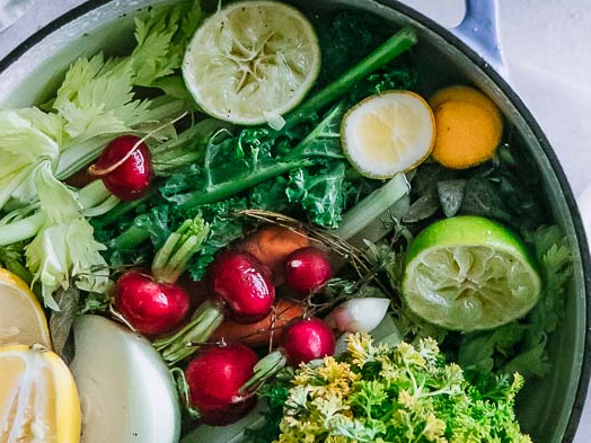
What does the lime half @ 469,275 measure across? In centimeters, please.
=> 5.2cm.
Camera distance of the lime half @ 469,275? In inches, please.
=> 26.4in.
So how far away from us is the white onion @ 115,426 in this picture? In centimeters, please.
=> 67.3cm.
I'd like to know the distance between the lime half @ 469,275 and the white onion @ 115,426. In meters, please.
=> 0.149m.
